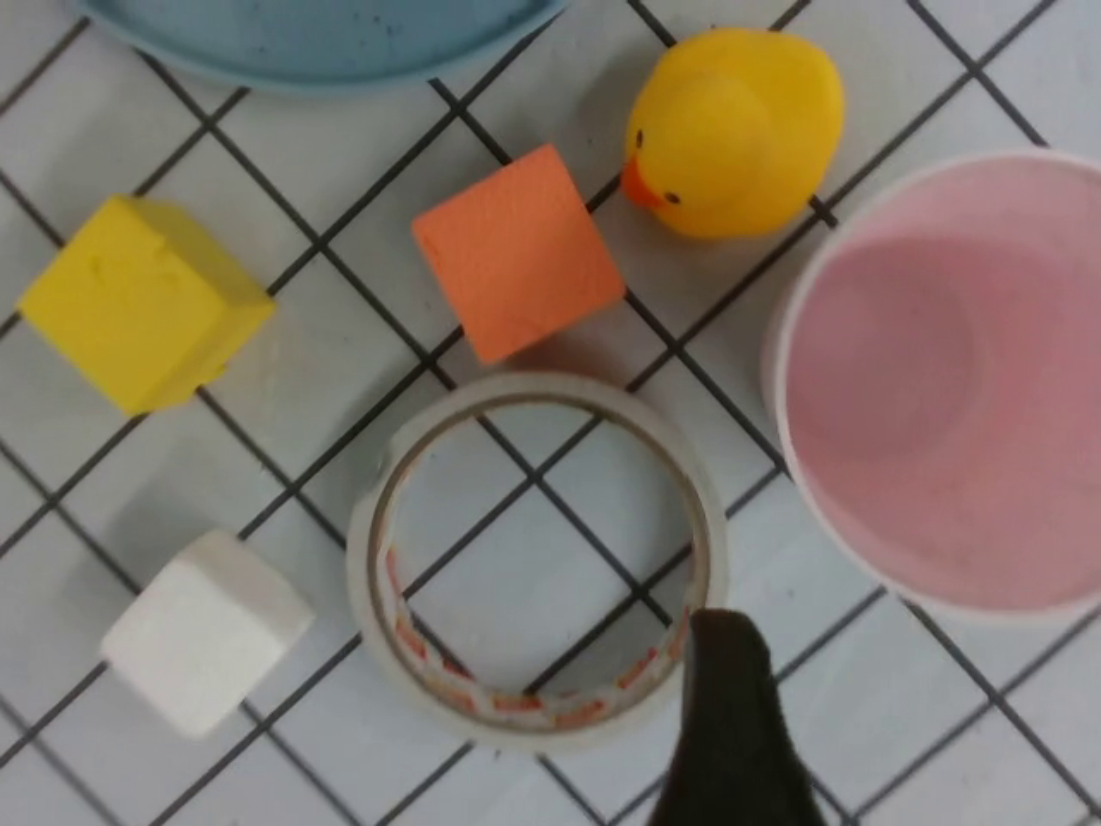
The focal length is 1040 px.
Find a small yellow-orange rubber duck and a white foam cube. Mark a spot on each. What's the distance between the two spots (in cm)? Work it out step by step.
Small yellow-orange rubber duck: pixel (740, 110), depth ≈ 22.5 cm
White foam cube: pixel (215, 620), depth ≈ 24.4 cm
Difference in the image plane ≈ 16.3 cm
Depth difference = 24.4 − 22.5 = 1.9 cm
Distance = √(difference in the image plane² + depth difference²) = √(16.3² + 1.9²) = 16.4 cm
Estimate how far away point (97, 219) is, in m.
0.233
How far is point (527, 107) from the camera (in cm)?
26.5
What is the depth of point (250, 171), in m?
0.267
